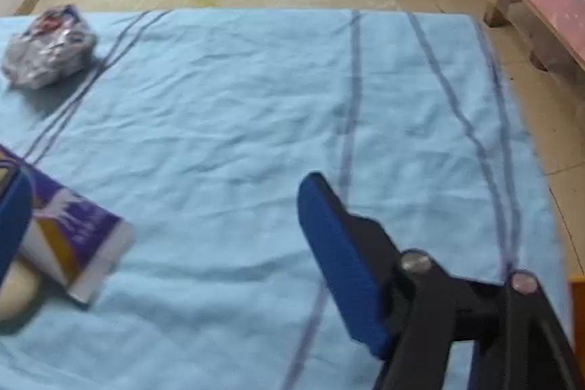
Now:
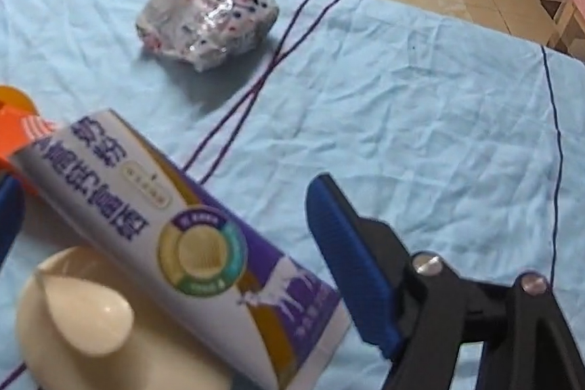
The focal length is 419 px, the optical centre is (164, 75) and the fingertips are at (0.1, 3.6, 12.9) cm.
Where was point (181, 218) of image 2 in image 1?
out of view
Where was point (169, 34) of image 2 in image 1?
[21, 69]
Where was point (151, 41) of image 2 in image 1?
[13, 77]
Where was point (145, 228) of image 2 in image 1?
out of view
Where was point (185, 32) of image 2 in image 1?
[26, 64]
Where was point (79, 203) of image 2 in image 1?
out of view
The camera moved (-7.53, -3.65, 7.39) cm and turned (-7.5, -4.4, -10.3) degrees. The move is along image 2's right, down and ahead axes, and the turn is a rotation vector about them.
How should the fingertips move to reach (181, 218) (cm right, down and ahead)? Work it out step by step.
In image 1: out of view, so can't triangulate
Estimated depth ≈ 11.3 cm
Right of the camera = (x - centre x) × depth / focal length = (181 - 164) × 11.3 / 419 = 0.5 cm
Down from the camera = (y - centre y) × depth / focal length = (218 - 75) × 11.3 / 419 = 3.9 cm
From the fingertips = (right, down, depth) - fingertips = (0.5, 3.9, 11.3) - (0.1, 3.6, 12.9) = (0.4, 0.3, -1.6) cm
Between the fingers? yes
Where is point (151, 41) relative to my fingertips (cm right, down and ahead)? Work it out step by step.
In image 1: (13, 77)
Lens distortion: too large to triangulate
Estimated depth ≈ 21.7 cm
Right of the camera = (x - centre x) × depth / focal length = (151 - 164) × 21.7 / 419 = -0.7 cm
Down from the camera = (y - centre y) × depth / focal length = (41 - 75) × 21.7 / 419 = -1.8 cm
From the fingertips = (right, down, depth) - fingertips = (-0.7, -1.8, 21.7) - (0.1, 3.6, 12.9) = (-0.8, -5.4, 8.8) cm
Between the fingers? no
